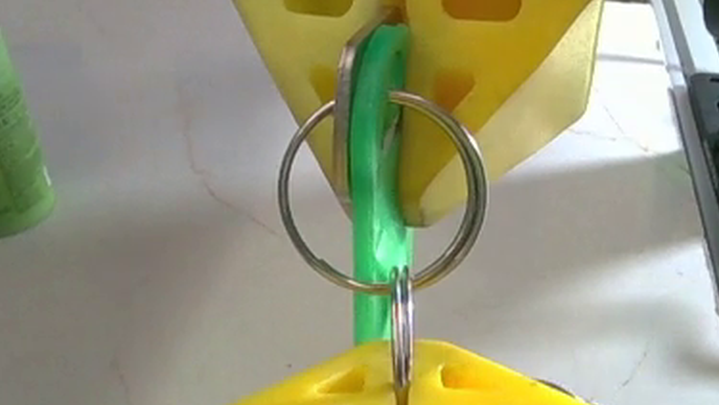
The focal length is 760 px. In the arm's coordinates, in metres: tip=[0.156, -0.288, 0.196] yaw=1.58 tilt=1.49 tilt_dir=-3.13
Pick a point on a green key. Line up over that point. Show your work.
Green key: pixel (376, 217)
Going straight down, the gripper lands: below the picture
Gap right in the picture ≈ -0.002 m
Gap up in the picture ≈ 0.010 m
Picture right, in the arm's axes = (cos(yaw), sin(yaw)) = (cos(1.58), sin(1.58)) = (-0.009, 1.000)
Picture up, in the arm's axes = (-sin(yaw), cos(yaw)) = (-1.000, -0.009)
Move = gap right × picture right + gap up × picture up = -0.002 × (-0.009, 1.000) + 0.010 × (-1.000, -0.009) = (-0.010, -0.002) m
Target = tip + move = (0.156, -0.288) + (-0.010, -0.002) = (0.146, -0.290) m
Length of the move = √((-0.010)² + (-0.002)²) = 0.010 m
Already lined up (within 0.02 m)? 0.010 < 0.02, so yes
